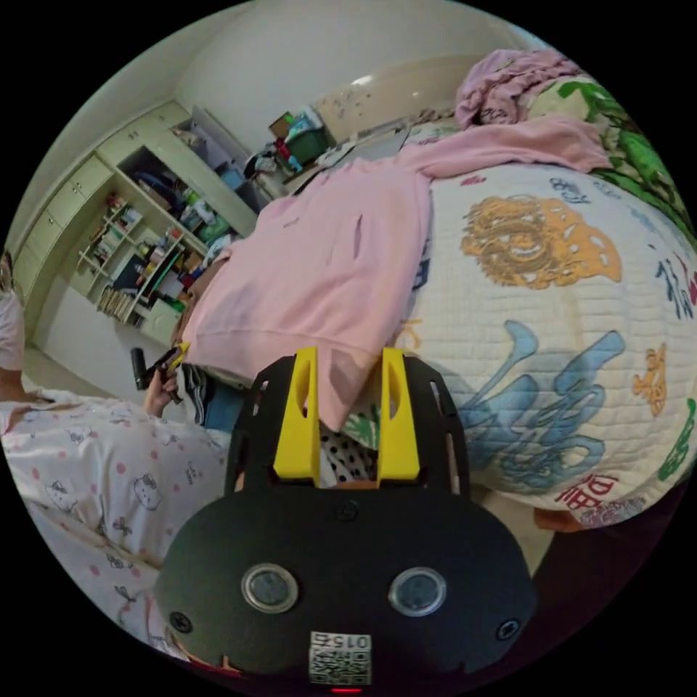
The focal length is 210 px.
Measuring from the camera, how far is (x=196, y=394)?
0.756 m

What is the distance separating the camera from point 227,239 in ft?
6.009

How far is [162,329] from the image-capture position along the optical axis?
6.120 feet

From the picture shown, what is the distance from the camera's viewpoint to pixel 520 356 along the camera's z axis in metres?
0.126

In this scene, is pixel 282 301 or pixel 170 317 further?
pixel 170 317

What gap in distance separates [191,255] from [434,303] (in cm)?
305.0

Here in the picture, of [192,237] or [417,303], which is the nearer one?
[417,303]

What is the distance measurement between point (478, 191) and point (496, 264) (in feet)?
0.568

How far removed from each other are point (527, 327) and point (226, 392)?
1.104m

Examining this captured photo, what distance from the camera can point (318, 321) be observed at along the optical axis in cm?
23.1

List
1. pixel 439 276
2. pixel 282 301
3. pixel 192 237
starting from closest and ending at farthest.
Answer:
pixel 439 276 < pixel 282 301 < pixel 192 237

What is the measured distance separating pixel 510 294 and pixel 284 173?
2858mm

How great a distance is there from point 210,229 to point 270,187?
3.148 feet

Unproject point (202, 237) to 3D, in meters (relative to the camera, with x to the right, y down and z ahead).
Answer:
(-1.865, -1.544, 2.049)

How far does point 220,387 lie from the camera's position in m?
0.884

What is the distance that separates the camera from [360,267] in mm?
226

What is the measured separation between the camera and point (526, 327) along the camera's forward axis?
128mm

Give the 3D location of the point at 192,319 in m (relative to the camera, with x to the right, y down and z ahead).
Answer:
(-0.491, -0.113, 0.550)

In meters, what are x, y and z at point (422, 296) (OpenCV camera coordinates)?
(0.077, -0.058, 0.191)

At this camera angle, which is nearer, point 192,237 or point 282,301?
point 282,301

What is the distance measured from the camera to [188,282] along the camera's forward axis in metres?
2.230

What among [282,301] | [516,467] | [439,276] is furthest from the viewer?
[282,301]
